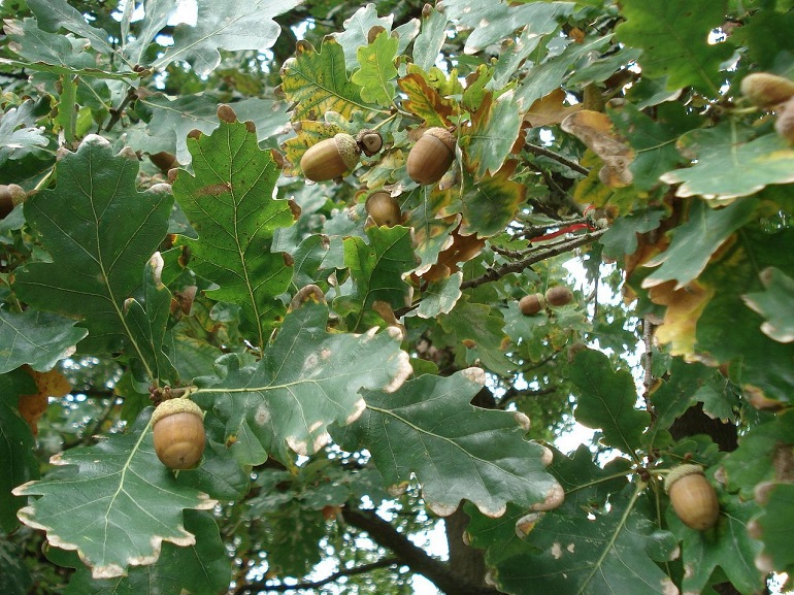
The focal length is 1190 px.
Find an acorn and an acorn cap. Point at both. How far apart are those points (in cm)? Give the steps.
Acorn: pixel (178, 433), depth ≈ 46.4 cm
Acorn cap: pixel (175, 408), depth ≈ 47.4 cm
Difference in the image plane ≈ 0.9 cm
Depth difference = 47.4 - 46.4 = 1.0 cm
Straight-line distance = sqrt(difference in the image plane^2 + depth difference^2) = sqrt(0.9^2 + 1.0^2) = 1.3 cm
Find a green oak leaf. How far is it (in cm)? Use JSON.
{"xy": [237, 223], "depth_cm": 51.0}
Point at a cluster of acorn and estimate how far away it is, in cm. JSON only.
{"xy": [370, 143], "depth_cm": 55.3}
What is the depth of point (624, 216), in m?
0.479
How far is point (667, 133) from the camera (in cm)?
44.6
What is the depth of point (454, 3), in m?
0.534
